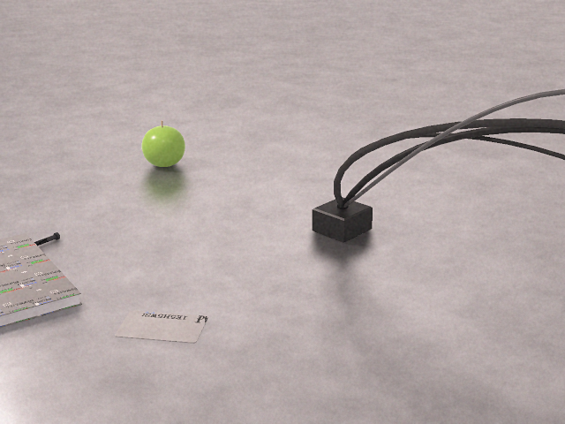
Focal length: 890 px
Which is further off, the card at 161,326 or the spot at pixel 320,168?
The spot at pixel 320,168.

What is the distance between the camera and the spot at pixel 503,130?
About 3.0 feet.

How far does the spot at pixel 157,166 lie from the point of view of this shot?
About 4.5 feet.

